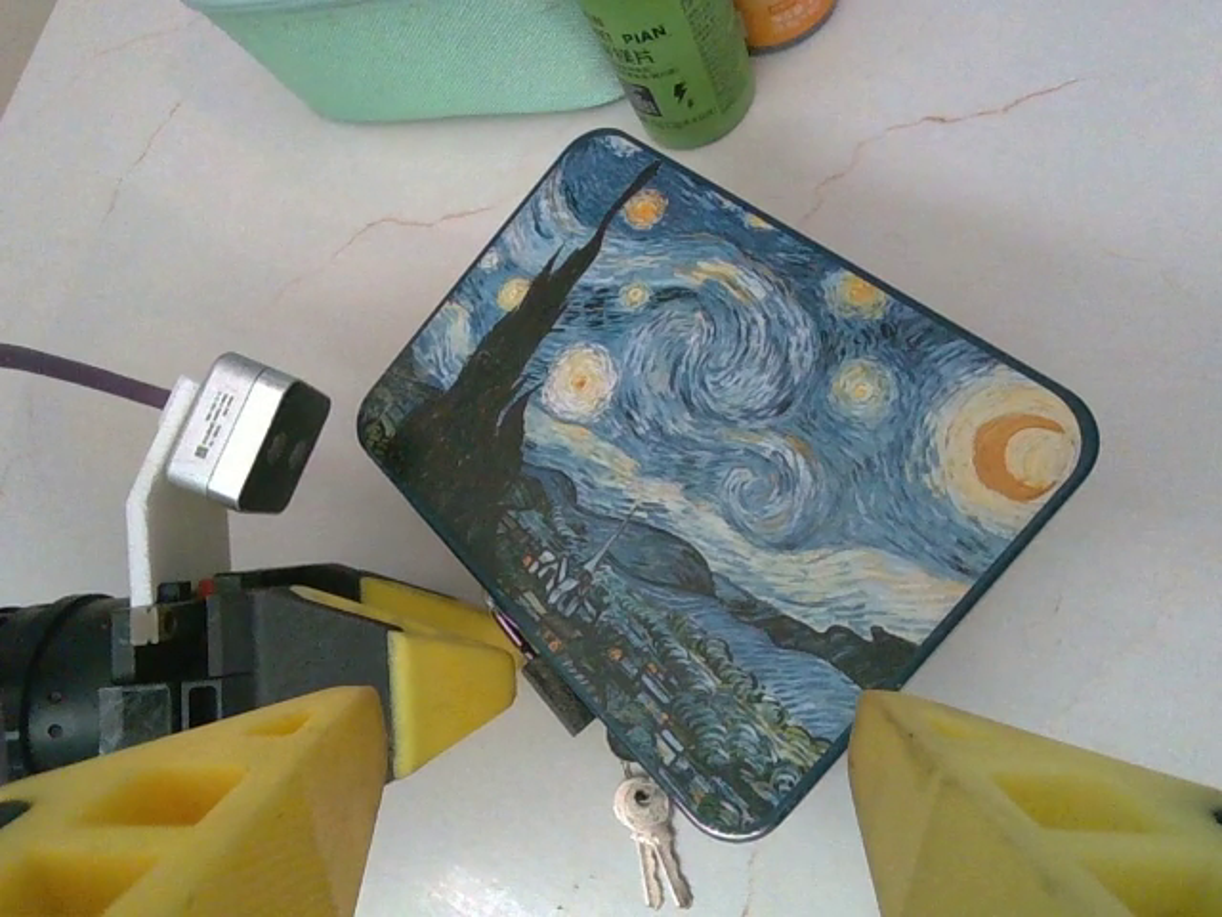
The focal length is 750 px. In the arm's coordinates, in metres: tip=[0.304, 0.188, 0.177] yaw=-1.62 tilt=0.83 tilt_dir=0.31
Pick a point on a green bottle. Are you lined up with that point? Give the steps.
Green bottle: pixel (673, 58)
Going straight down, the gripper lands at: (756, 711)
Error right in the picture ≈ -0.021 m
Error up in the picture ≈ 0.216 m
Picture right, in the arm's axes = (cos(yaw), sin(yaw)) = (cos(-1.62), sin(-1.62)) = (-0.049, -0.999)
Picture up, in the arm's axes = (-sin(yaw), cos(yaw)) = (0.999, -0.049)
Move = error right · picture right + error up · picture up = -0.021 · (-0.049, -0.999) + 0.216 · (0.999, -0.049) = (0.217, 0.010) m
Goal = tip + move = (0.304, 0.188) + (0.217, 0.010) = (0.521, 0.198) m
Length of the move = √(0.217² + 0.010²) = 0.217 m
Lined up (within 0.02 m)? 0.217 ≥ 0.02, so no
